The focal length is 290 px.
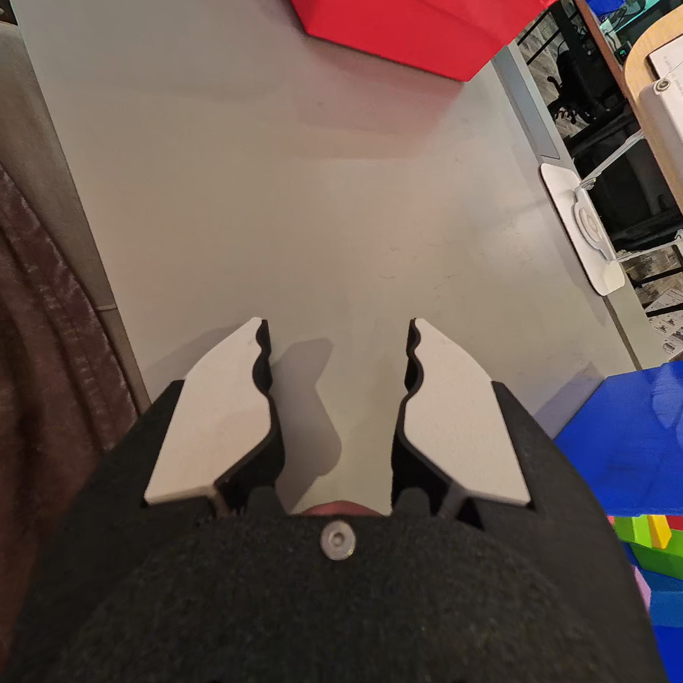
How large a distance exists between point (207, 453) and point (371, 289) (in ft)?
0.521

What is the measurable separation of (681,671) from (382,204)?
43.9 centimetres

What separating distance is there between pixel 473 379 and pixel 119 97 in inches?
8.55

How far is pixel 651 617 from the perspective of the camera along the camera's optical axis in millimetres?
247

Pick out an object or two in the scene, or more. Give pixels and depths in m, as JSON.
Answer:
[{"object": "red bin", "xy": [406, 33], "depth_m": 0.270}, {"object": "grey table", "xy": [258, 185], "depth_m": 0.178}]

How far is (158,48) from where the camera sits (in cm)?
16.7

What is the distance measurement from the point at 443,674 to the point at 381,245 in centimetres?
21.7

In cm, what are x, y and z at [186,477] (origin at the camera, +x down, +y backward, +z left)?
(3.0, -6.2, 3.4)

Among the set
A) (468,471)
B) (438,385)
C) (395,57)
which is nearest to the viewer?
(468,471)

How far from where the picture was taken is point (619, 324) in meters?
0.446

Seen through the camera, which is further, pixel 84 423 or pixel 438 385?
pixel 84 423

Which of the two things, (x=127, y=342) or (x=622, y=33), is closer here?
(x=127, y=342)

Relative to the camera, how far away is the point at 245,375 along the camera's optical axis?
9.1 centimetres

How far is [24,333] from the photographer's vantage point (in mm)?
115

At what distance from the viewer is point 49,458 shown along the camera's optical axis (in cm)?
11.6

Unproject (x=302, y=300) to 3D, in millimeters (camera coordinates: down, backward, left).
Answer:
(-25, -172, 24)

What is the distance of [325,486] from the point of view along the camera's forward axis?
0.489 feet

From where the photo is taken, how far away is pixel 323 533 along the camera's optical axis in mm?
50
